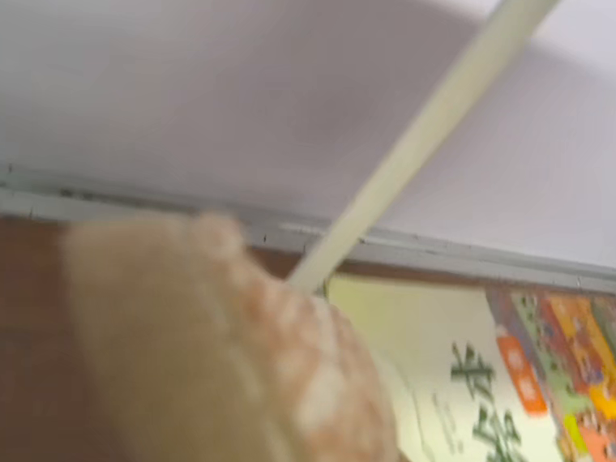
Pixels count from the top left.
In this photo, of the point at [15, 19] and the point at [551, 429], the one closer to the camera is the point at [551, 429].
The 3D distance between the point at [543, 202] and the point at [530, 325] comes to 400 mm.
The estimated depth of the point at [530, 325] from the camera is 227 mm.
